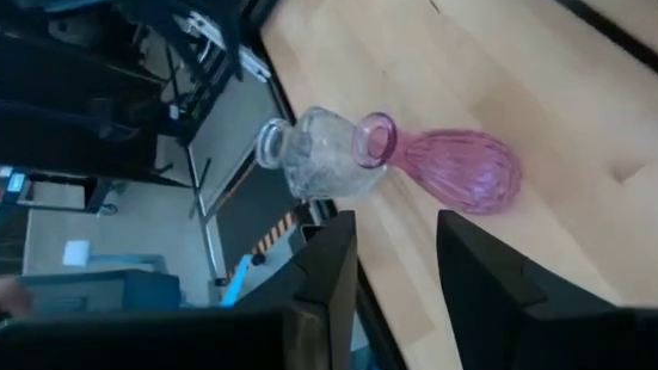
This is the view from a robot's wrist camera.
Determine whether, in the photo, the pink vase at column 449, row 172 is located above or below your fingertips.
The pink vase at column 449, row 172 appears above the fingertips in the photo.
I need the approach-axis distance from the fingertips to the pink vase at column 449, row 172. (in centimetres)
Approximately 15.3 cm.
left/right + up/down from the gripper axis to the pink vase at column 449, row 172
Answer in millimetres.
Move 47 mm to the right and 47 mm down.
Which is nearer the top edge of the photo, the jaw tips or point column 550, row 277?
The jaw tips are closer to the top edge than point column 550, row 277.
